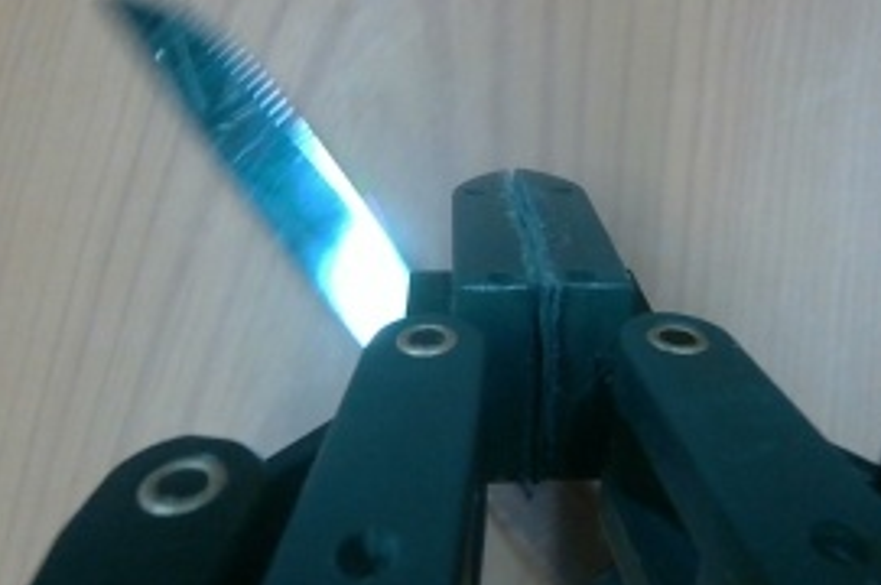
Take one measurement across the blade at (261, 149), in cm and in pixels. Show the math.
True size ≈ 1.6 cm
Opposite edges: (232, 171), (303, 120)
Size in the image = sqrt((303 - 232)^2 + (171 - 120)^2) = 87 px
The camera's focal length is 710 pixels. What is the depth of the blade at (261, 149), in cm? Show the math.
Distance from the camera = focal length * true size / size in the image = 710 * 1.6 / 87 = 13.1 cm
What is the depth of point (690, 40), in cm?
11.4
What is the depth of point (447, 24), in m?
0.124
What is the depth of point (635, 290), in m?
0.085
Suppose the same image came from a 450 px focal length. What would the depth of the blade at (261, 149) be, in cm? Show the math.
Distance from the camera = focal length * true size / size in the image = 450 * 1.6 / 87 = 8.3 cm
